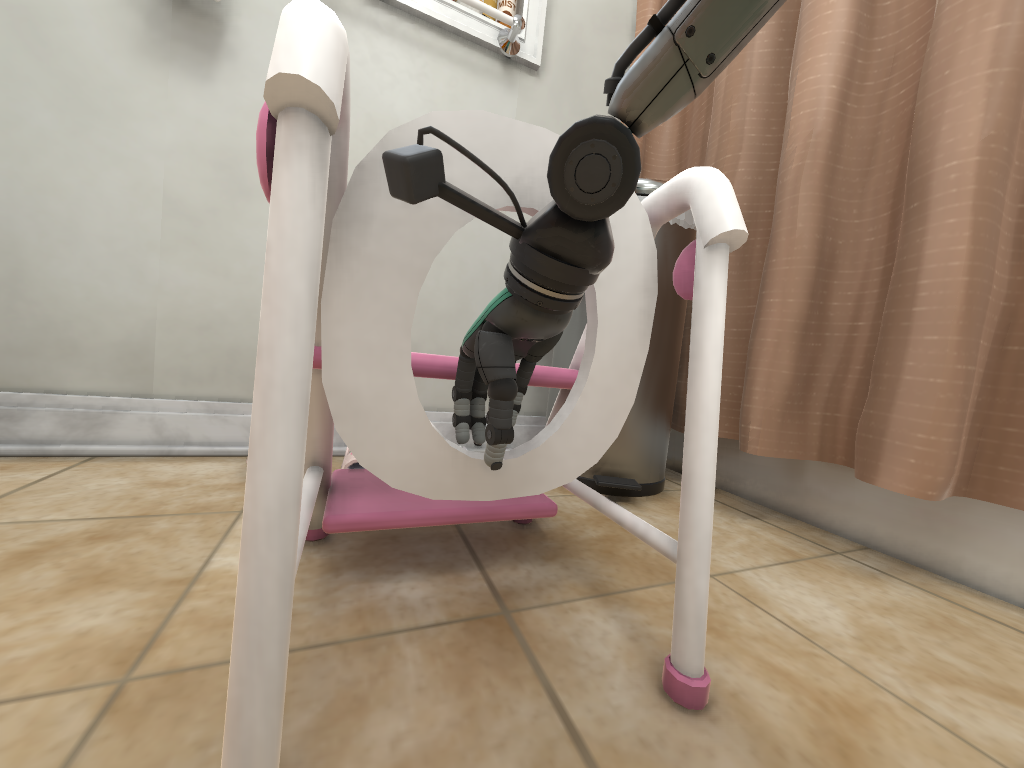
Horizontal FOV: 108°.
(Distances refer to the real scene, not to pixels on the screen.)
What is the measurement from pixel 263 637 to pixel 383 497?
0.868 feet

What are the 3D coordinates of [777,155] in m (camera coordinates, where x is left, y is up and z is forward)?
(-0.570, 0.490, 0.799)

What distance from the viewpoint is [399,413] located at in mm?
293

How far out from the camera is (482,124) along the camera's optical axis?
0.270 meters

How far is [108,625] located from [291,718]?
207 millimetres

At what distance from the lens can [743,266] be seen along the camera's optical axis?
0.832m

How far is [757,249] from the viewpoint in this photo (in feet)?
2.692

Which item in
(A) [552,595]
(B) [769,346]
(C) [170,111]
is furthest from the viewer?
(C) [170,111]

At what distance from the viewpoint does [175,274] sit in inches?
29.47

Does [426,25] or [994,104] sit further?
[426,25]

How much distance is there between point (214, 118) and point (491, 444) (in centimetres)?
94.6

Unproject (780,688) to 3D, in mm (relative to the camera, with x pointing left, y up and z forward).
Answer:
(-239, -271, 332)

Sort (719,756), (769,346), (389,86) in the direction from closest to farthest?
(719,756)
(769,346)
(389,86)

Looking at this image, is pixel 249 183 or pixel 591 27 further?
pixel 591 27

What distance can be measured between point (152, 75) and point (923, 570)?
161.6 centimetres

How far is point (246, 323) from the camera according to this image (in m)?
0.801

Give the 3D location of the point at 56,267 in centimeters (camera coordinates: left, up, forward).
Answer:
(83.5, 21.4, 68.3)

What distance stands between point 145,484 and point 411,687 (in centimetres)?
61.9

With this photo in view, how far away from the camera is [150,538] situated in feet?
1.512

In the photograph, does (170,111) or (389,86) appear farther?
(389,86)

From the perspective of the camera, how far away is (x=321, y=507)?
47.3 centimetres

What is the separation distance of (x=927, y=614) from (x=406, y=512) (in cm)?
66.7

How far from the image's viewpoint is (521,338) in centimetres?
29.2
